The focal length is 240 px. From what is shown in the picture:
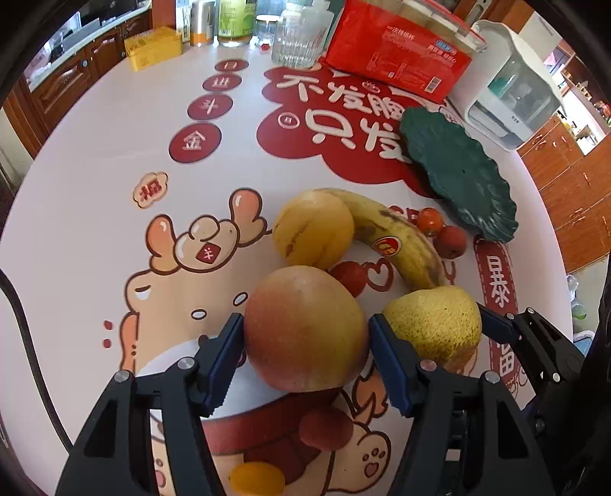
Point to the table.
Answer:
[96,191]

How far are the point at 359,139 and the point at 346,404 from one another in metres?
0.270

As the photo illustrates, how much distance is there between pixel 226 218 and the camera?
0.581 feet

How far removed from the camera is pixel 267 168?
202 millimetres

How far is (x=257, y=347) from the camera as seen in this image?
0.094 m

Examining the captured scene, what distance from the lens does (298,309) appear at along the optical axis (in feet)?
0.298

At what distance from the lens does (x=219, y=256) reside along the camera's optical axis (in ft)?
0.543

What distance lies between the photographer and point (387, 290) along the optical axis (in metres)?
0.186

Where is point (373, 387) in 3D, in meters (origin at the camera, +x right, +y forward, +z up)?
(0.053, 0.156, -0.099)

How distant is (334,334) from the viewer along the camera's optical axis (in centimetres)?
8.9

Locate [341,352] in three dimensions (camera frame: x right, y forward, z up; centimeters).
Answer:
(1.5, 8.9, -3.8)

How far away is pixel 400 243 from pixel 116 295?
22.3cm

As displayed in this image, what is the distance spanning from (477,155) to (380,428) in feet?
1.400

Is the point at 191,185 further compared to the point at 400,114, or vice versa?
the point at 400,114

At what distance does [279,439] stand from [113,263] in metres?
0.184

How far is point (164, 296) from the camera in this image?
0.146 metres

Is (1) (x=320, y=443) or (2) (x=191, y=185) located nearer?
(1) (x=320, y=443)

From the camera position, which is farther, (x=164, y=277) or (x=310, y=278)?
(x=164, y=277)
